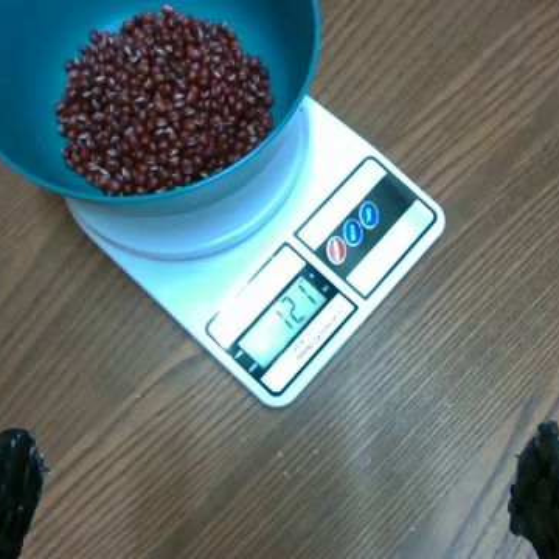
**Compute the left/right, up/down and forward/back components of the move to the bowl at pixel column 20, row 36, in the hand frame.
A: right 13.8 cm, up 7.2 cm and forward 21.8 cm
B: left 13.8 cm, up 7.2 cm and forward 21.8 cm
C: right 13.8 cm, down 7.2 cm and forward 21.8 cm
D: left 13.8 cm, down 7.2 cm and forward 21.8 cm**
B

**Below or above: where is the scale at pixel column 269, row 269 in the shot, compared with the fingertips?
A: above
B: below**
A

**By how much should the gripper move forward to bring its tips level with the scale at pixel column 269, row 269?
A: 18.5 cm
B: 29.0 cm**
A

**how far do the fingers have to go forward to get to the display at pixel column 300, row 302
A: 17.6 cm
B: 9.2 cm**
A

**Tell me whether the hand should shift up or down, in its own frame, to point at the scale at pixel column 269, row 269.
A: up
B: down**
B

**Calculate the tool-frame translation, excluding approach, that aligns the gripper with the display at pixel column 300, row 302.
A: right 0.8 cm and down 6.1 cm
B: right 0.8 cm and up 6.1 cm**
A

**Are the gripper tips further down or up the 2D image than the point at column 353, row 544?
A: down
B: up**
B

